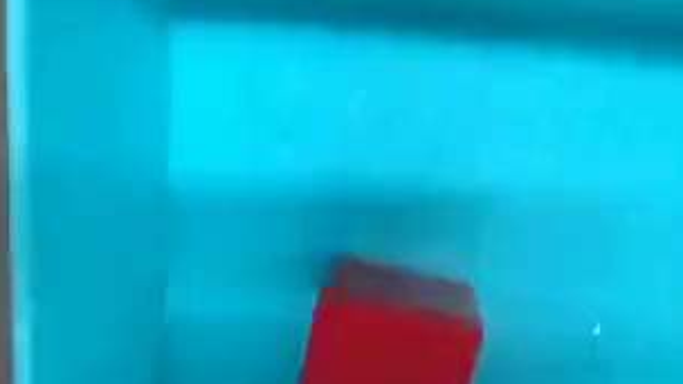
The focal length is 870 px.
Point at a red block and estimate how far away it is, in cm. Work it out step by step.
Location: (396, 335)
Edges: (309, 348), (469, 383)
Size in the image = √((469 - 309)² + (383 - 348)²) = 164 px
Real size ≈ 4.8 cm
Depth = focal length · real size / size in the image = 870 · 4.8 / 164 = 25.5 cm
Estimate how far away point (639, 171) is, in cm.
28.8
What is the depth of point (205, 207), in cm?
29.1
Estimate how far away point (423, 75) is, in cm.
28.0
